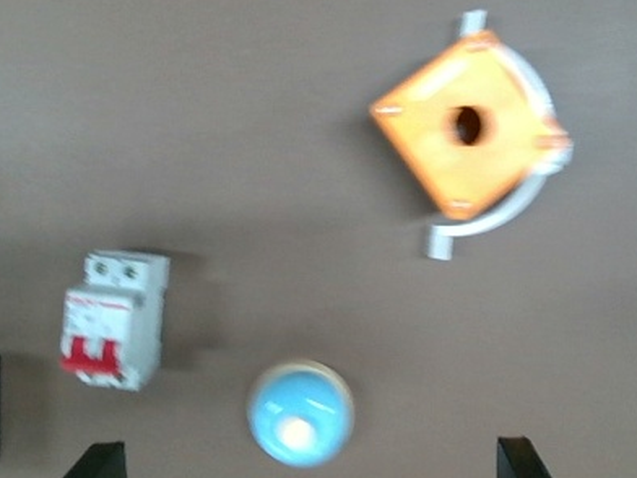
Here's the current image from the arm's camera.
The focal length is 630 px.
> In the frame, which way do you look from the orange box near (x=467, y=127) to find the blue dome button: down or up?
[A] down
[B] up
[A]
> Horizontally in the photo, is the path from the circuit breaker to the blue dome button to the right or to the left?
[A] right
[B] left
[A]
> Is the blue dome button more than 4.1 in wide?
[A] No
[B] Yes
[A]
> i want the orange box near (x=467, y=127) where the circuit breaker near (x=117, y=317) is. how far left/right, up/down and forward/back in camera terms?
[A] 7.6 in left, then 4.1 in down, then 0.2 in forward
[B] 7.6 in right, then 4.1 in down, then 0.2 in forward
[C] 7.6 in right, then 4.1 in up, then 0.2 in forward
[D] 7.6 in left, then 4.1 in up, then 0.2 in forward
[A]
